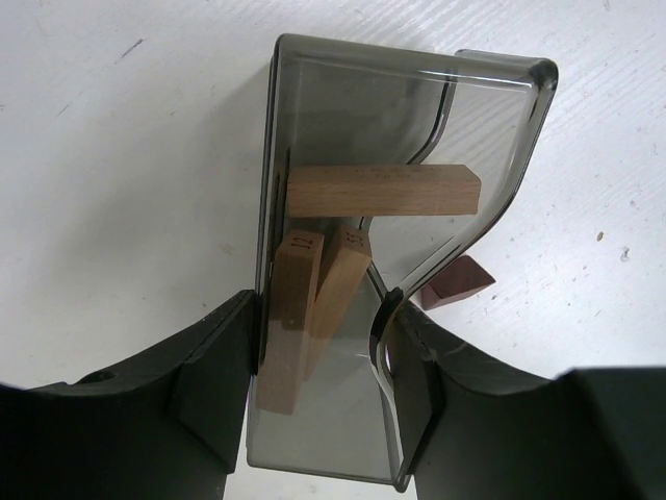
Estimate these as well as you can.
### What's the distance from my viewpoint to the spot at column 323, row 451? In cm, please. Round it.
about 17 cm

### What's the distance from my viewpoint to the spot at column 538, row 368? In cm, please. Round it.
about 28 cm

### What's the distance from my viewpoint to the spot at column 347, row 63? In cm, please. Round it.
about 15 cm

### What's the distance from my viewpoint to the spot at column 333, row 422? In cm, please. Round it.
about 18 cm

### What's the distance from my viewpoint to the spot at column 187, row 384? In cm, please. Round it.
about 8 cm

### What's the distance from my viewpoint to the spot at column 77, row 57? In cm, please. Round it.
about 14 cm

